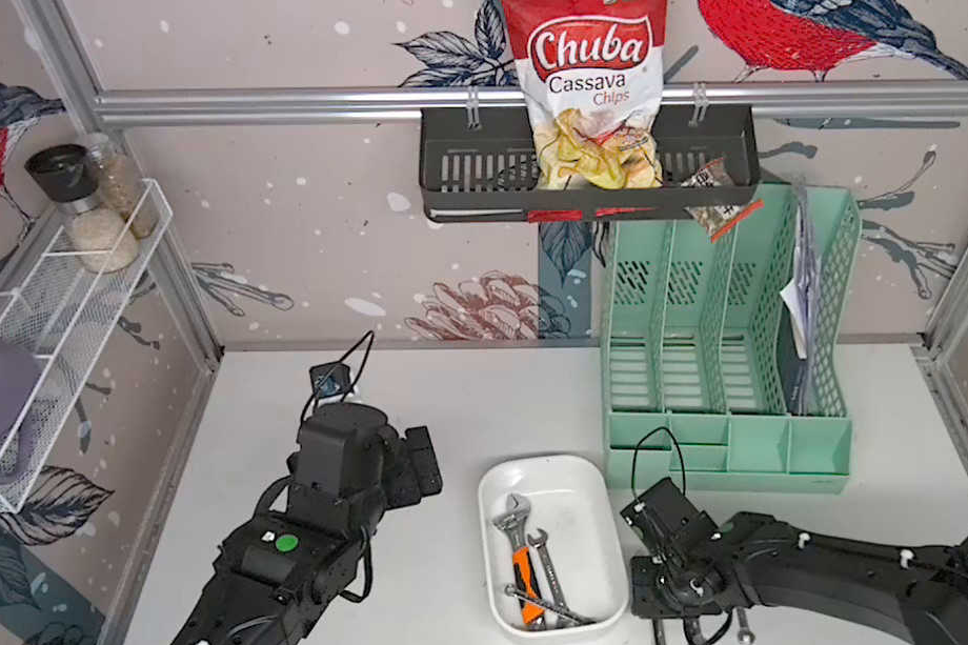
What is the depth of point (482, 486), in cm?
98.4
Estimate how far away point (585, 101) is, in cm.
85.0
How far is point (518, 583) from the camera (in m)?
0.955
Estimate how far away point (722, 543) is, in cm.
69.0
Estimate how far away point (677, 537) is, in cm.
74.3
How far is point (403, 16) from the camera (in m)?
0.905
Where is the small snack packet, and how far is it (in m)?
(716, 219), 0.915 m
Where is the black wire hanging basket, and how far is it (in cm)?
(476, 162), 96.5 cm
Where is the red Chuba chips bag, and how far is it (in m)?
(587, 51), 0.819 m
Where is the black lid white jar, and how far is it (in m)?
(67, 173), 0.792 m
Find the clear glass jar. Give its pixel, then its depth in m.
(119, 181), 0.864 m
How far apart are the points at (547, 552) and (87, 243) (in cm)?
64.5
